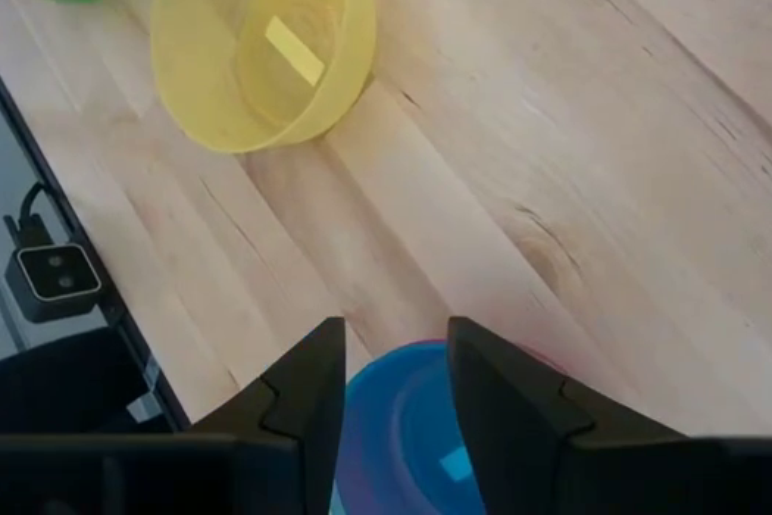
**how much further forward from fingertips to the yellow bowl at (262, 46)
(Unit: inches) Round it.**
The yellow bowl at (262, 46) is 7 inches ahead.

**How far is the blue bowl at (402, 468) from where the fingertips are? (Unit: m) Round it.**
0.15 metres from the fingertips.

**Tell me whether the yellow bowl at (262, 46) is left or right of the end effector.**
From what I can see, left.

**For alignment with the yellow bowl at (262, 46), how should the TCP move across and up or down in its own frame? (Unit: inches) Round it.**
Shift 3 inches left and 3 inches up.

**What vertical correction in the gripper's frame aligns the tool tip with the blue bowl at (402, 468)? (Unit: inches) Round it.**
Move 5 inches down.

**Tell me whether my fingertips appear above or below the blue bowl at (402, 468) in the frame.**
In the frame, the fingertips are above the blue bowl at (402, 468).

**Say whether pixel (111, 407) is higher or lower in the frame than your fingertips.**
In the frame, pixel (111, 407) appears lower than the fingertips.

